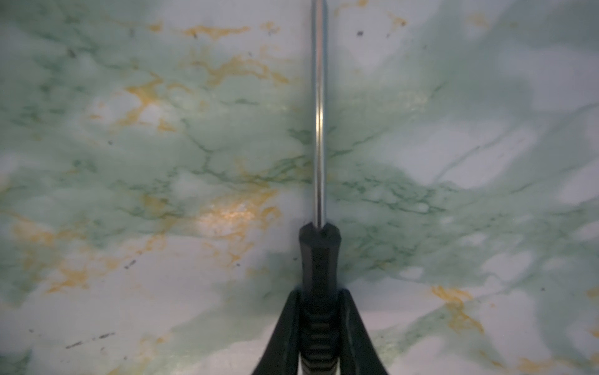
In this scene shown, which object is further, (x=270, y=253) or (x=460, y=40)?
(x=270, y=253)

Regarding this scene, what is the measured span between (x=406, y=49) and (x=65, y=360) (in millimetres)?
201

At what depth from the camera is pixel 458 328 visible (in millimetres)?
106

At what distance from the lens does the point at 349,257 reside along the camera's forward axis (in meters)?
0.09

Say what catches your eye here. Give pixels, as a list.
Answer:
- screwdriver [319,253]

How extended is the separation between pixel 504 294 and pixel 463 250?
0.116 ft

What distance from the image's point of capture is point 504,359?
4.51 inches

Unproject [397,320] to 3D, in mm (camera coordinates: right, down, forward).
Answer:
(41, 63, 103)

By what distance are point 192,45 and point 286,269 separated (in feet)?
0.28

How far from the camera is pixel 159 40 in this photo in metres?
0.06

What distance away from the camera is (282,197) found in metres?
0.08

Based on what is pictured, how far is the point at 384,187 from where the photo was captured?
80 mm

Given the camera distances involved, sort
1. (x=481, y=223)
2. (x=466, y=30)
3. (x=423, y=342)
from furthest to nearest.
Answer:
(x=423, y=342) → (x=481, y=223) → (x=466, y=30)

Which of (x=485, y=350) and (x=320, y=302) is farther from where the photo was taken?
(x=485, y=350)

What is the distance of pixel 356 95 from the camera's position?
0.228 feet

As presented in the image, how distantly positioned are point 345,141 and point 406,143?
0.02 meters

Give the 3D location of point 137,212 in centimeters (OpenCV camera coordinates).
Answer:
(-6.8, 1.1, 8.2)

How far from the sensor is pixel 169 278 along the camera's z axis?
0.09 metres
